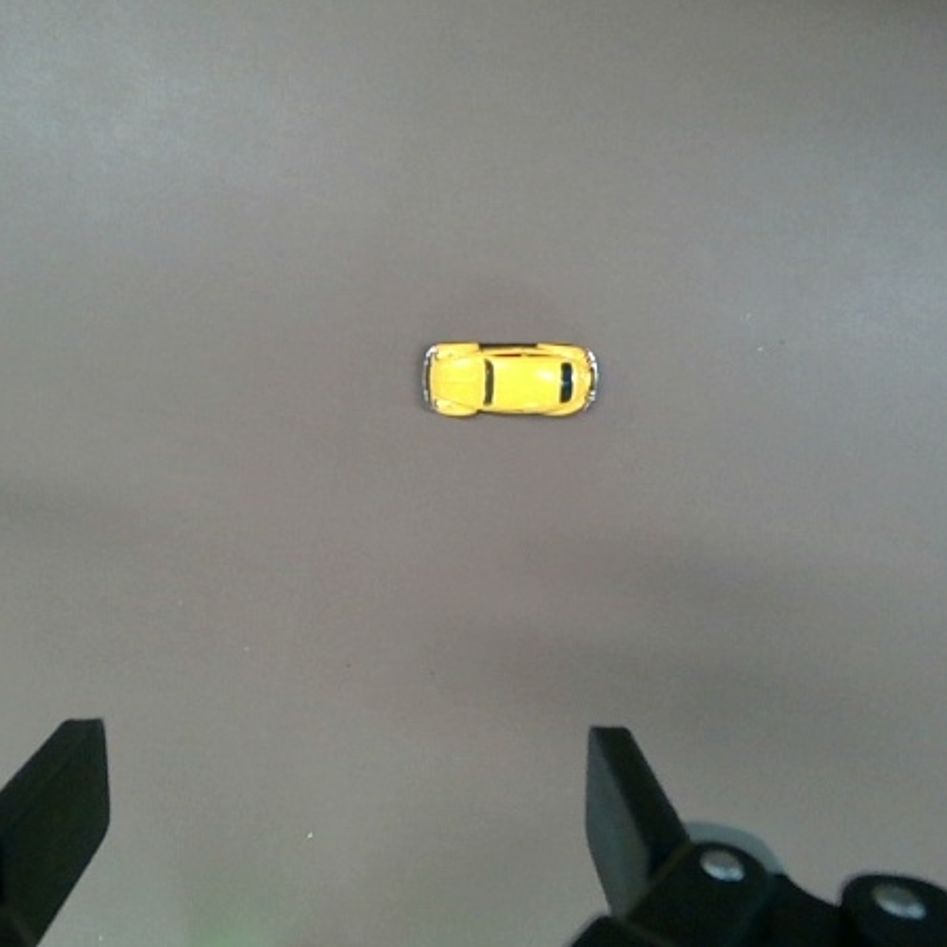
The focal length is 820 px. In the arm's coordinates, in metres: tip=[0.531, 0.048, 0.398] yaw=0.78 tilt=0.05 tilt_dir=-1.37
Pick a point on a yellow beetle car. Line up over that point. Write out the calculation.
Yellow beetle car: at (471, 378)
Going straight down, the gripper lands at: (403, 440)
Error right in the image ≈ 0.044 m
Error up in the image ≈ 0.043 m
Image right, in the arm's axes = (cos(yaw), sin(yaw)) = (cos(0.78), sin(0.78)) = (0.711, 0.703)
Image up, in the arm's axes = (-sin(yaw), cos(yaw)) = (-0.703, 0.711)
Move = error right * image right + error up * image up = 0.044 * (0.711, 0.703) + 0.043 * (-0.703, 0.711) = (0.001, 0.062) m
Target = tip + move = (0.531, 0.048) + (0.001, 0.062) = (0.532, 0.110) m
Distance to move = sqrt(0.001^2 + 0.062^2) = 0.062 m
Lined up before the move (within 0.02 m)? 0.062 >= 0.02, so no
